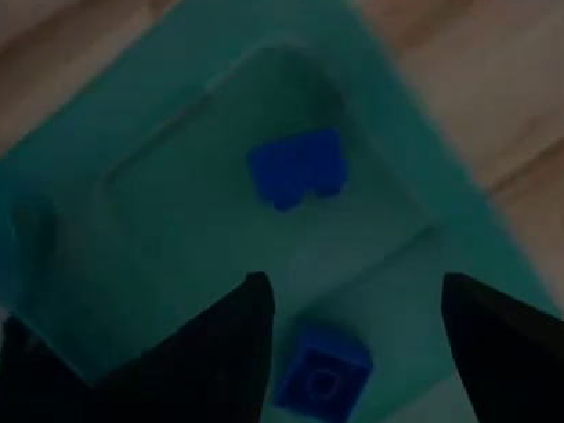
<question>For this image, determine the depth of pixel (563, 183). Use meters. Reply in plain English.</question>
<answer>Estimated at 0.188 meters.</answer>
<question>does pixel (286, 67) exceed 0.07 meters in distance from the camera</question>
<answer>yes</answer>
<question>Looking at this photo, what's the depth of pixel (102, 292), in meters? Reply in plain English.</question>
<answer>It's 0.205 meters away.</answer>
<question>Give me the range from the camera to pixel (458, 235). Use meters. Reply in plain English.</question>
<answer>I'd estimate 0.195 meters.</answer>
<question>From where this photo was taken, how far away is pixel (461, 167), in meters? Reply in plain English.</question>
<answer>About 0.188 meters from the camera.</answer>
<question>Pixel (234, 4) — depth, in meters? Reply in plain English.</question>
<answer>Roughly 0.179 meters from the viewpoint.</answer>
